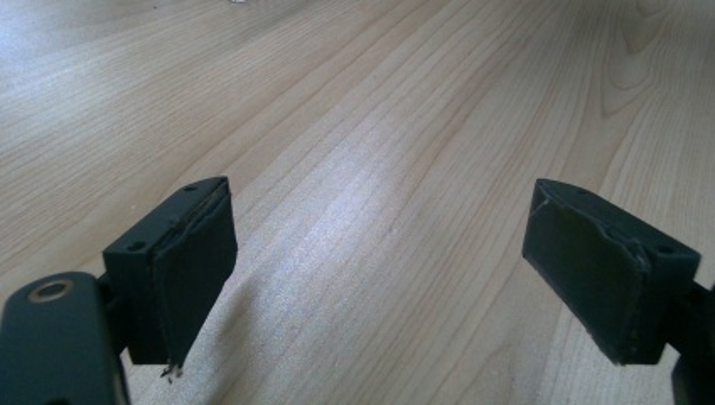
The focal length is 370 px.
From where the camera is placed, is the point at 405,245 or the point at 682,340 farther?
the point at 405,245

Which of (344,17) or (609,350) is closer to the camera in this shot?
(609,350)

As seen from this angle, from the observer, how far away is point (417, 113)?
17.2 cm

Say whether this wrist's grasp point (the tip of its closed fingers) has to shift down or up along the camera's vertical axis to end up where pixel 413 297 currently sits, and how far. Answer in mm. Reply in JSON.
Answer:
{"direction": "down", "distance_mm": 37}

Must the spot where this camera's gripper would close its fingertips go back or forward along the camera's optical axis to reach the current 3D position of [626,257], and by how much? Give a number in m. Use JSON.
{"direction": "back", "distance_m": 0.039}

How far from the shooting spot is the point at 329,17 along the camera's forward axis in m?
0.203

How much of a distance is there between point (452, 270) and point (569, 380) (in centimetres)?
4.9

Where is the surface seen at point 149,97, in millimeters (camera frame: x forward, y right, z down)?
(156, -90, -45)

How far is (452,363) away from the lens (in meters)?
0.115

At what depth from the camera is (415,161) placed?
0.157 m

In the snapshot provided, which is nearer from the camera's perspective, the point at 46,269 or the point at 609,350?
the point at 609,350

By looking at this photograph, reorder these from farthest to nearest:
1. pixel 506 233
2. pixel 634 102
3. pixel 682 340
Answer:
pixel 634 102
pixel 506 233
pixel 682 340

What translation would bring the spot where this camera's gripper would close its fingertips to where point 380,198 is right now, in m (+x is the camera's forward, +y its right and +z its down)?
(0.037, 0.004, 0.003)

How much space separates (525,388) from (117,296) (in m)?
0.115

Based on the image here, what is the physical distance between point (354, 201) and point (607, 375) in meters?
0.104

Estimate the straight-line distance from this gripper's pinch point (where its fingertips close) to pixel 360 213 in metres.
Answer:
0.033

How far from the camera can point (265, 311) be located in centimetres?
11.7

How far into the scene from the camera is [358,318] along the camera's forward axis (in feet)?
0.391

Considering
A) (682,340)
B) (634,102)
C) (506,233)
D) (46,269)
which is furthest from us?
(634,102)

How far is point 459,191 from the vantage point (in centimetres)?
15.1

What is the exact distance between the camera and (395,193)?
14.7cm

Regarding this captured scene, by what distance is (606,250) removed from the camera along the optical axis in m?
0.073

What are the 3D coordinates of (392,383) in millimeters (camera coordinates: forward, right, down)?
(110, 10, 55)

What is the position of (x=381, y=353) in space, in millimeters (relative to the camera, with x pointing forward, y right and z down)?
(114, 8, 47)

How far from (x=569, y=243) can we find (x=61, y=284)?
0.340ft

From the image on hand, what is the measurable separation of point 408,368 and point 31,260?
12.4cm

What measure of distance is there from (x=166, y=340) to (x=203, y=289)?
15 mm
